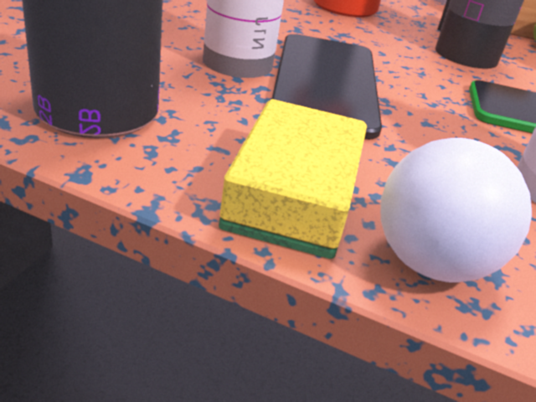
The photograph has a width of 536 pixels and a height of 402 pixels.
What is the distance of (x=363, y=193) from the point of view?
32.5 centimetres

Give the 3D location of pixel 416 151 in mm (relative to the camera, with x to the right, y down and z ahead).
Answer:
(67, -22, 258)

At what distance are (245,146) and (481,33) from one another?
31.6 centimetres

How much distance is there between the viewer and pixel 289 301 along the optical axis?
26.4 cm

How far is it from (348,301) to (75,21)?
19.1 centimetres

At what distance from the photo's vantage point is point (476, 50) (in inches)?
20.00

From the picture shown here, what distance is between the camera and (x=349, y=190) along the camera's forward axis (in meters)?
0.267

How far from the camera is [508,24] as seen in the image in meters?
0.499

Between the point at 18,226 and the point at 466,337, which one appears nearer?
the point at 466,337

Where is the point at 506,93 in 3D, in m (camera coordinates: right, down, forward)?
(0.191, -0.086, 0.457)

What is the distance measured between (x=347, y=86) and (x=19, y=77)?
0.743ft

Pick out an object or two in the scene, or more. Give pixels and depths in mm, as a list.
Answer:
- phone (329,79): 427 mm

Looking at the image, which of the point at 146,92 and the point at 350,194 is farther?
the point at 146,92

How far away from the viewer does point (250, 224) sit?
272 millimetres

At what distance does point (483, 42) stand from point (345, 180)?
30.6cm

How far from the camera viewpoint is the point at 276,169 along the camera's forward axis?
272 mm

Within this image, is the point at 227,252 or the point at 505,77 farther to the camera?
the point at 505,77

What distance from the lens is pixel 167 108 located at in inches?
14.63
